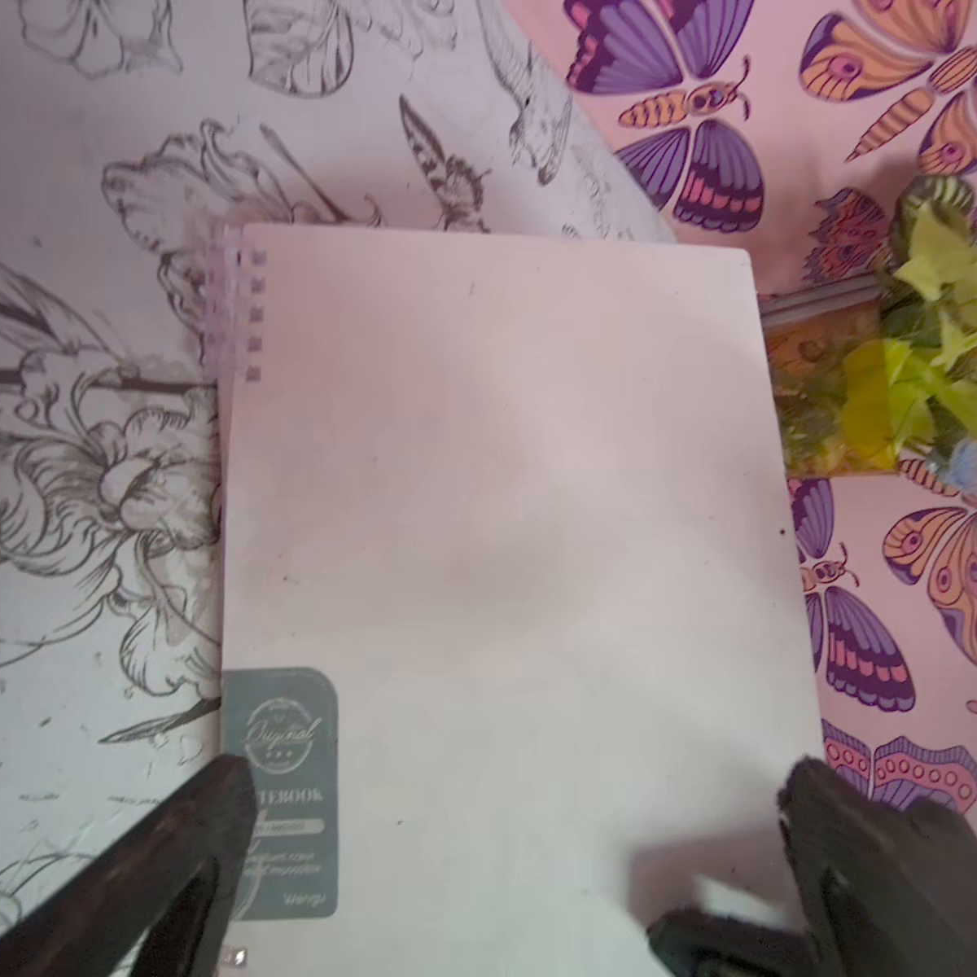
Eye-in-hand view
Q: Let me know if the notebook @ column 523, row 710 or the dark grey label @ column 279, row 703 is nearer to the fingertips.
A: notebook
